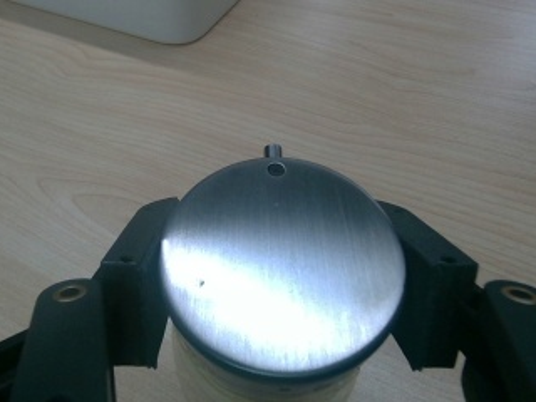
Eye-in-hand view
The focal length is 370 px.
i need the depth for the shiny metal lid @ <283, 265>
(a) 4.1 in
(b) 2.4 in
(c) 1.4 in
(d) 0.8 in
(b)
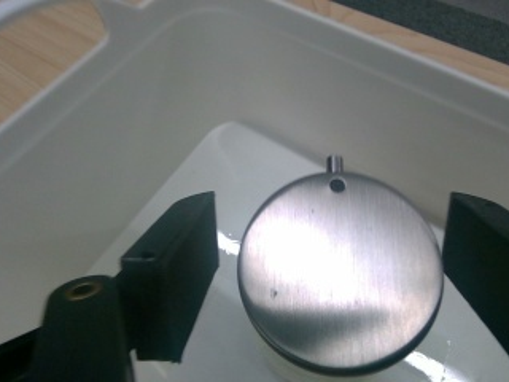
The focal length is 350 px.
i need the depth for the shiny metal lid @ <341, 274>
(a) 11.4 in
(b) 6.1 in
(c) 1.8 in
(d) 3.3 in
(d)
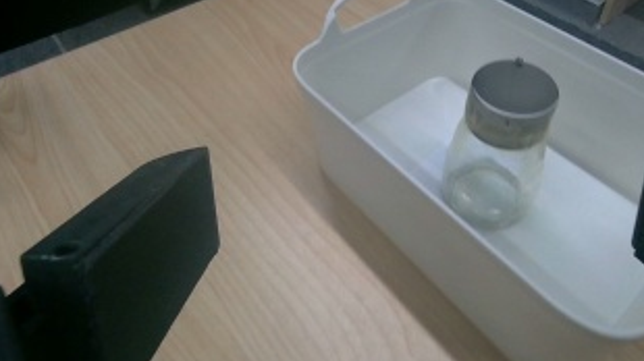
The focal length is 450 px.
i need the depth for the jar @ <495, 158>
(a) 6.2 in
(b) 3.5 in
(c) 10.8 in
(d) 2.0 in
(c)
